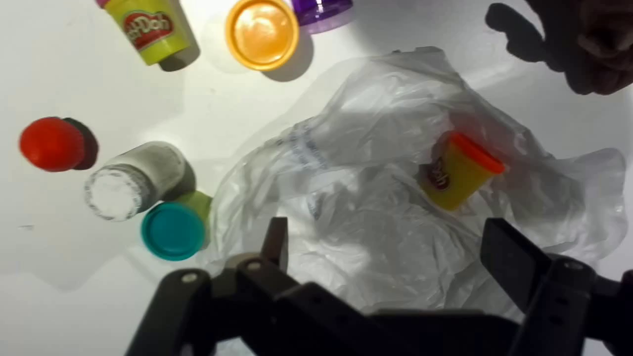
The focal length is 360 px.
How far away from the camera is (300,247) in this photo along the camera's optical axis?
13.71 inches

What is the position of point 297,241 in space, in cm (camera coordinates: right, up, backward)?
(-2.0, -5.8, -34.8)

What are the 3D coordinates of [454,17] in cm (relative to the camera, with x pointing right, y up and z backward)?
(11.1, 13.3, -29.4)

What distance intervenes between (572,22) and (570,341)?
1.024ft

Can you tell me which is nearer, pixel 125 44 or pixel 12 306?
pixel 125 44

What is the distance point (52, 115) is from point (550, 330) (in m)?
0.387

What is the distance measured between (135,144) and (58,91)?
7.6cm

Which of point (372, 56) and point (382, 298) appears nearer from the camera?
point (372, 56)

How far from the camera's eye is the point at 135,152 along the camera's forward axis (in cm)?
28.5

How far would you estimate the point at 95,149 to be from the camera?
13.07 inches

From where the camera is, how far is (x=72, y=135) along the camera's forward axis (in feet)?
0.991

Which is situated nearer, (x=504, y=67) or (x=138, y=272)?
(x=504, y=67)

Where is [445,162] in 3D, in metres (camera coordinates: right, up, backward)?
(0.109, 0.015, -0.312)

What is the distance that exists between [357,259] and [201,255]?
0.515 ft

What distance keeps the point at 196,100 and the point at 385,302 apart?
268mm

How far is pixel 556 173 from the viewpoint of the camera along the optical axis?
295 millimetres

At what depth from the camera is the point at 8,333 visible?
40.4cm

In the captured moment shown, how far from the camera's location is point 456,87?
0.283 m

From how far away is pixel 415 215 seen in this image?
33.9 centimetres

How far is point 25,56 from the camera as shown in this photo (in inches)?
12.09

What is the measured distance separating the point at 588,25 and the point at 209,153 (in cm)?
31.6
